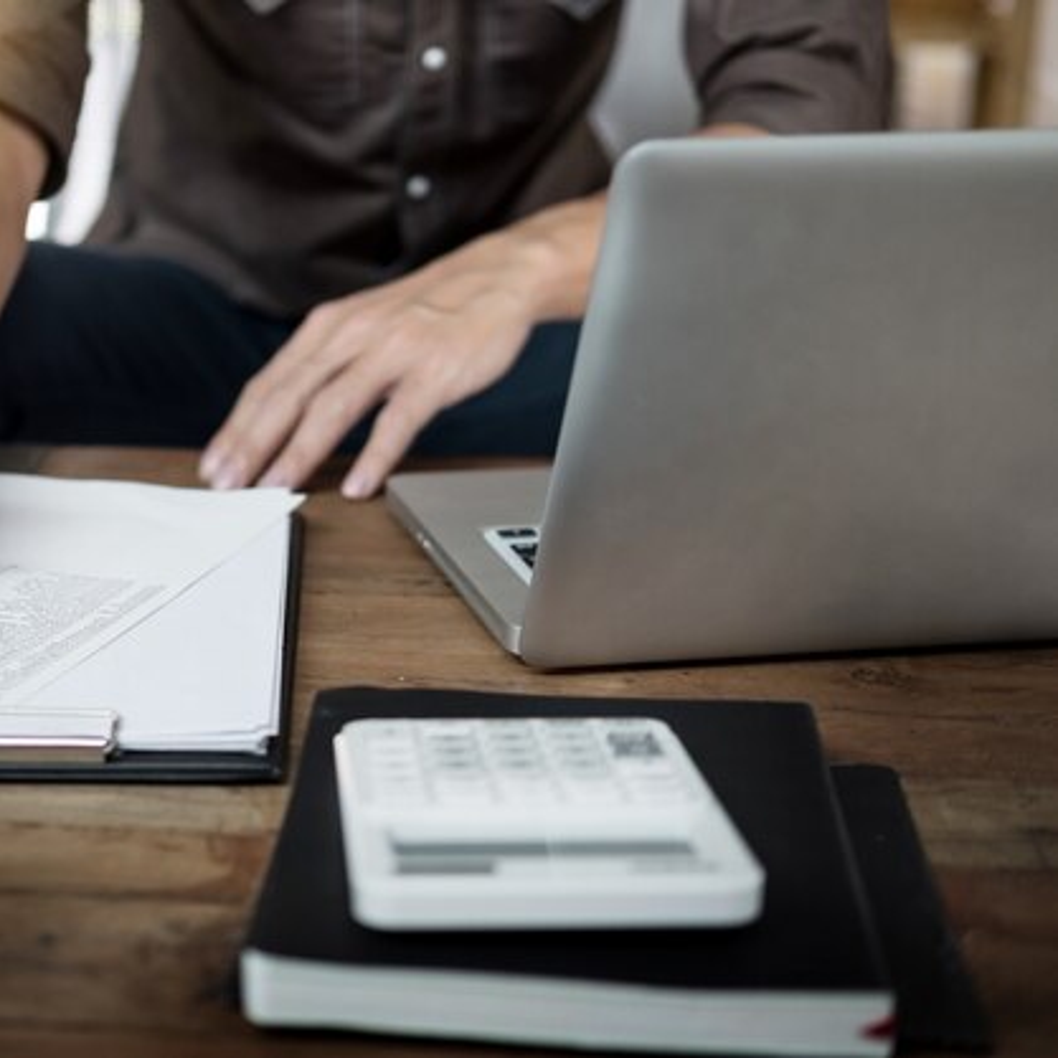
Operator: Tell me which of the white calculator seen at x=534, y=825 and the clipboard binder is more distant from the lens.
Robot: the clipboard binder
